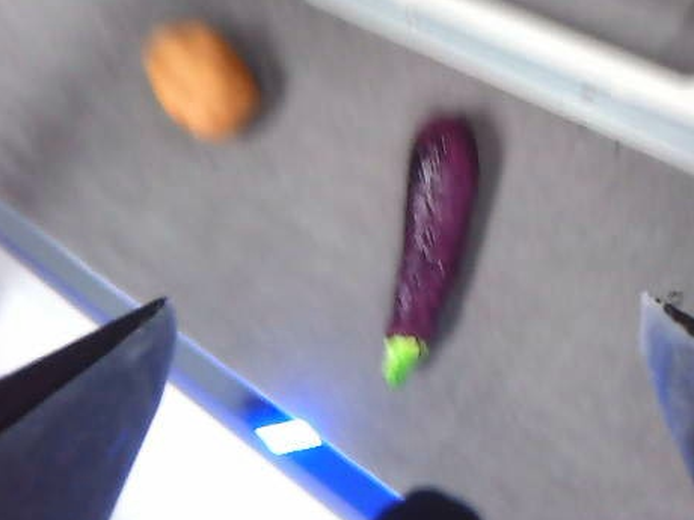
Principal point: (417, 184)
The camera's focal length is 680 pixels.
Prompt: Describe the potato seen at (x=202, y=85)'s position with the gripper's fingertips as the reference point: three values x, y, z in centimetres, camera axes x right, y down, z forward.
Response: (-14.2, -9.2, 31.7)

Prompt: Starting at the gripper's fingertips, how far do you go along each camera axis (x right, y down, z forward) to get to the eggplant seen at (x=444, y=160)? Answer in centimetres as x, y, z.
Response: (1.6, -4.1, 28.3)

